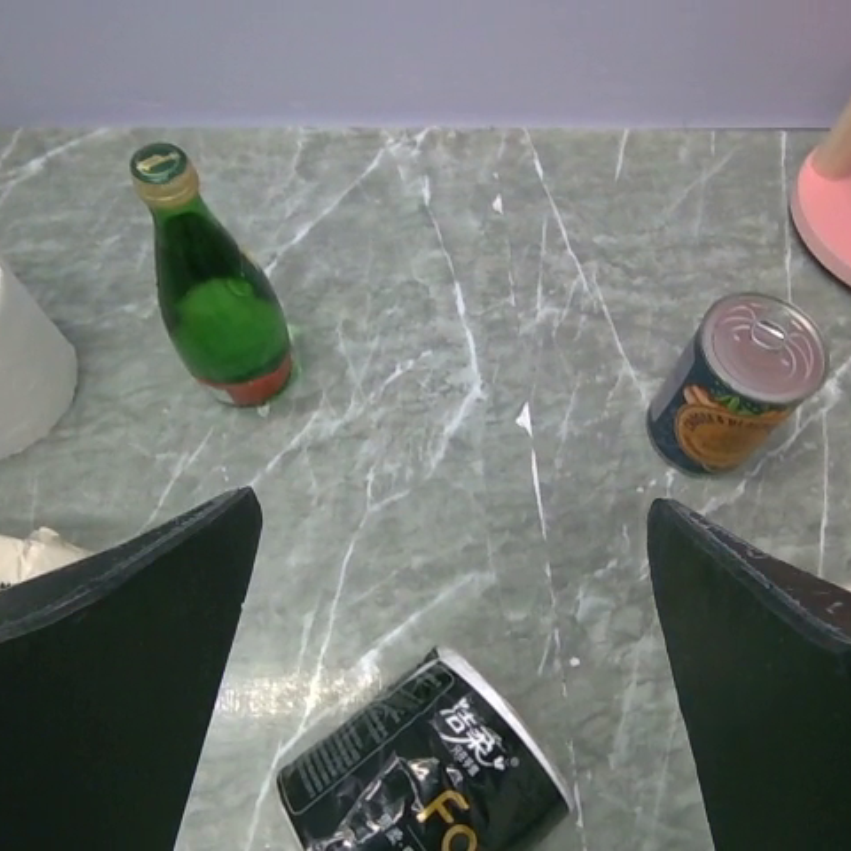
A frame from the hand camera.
If arms enter from the left and right edges of the photo and the nearer arm always does the grasp, should the right arm take the green bottle at 218,302?
no
Without any mirroring error, which side of the gripper does the green bottle at 218,302 show up on in the camera image, left or right?
left
